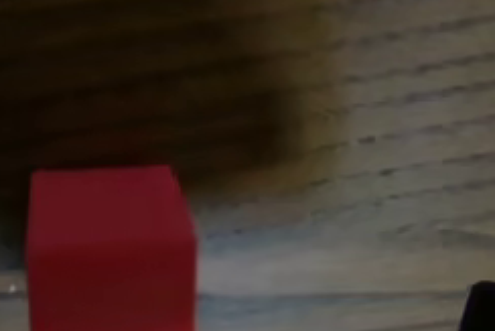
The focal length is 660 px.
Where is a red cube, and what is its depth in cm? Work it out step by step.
Position in the image: (114, 238)
Opposite edges: (30, 280), (196, 273)
Size in pixels = sqrt((196 - 30)^2 + (280 - 273)^2) = 166 px
Physical size: about 2.4 cm
Distance from the camera = focal length * physical size / size in pixels = 660 * 2.4 / 166 = 9.5 cm
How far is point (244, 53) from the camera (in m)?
0.121
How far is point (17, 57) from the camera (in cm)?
11.5
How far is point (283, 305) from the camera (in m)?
0.137
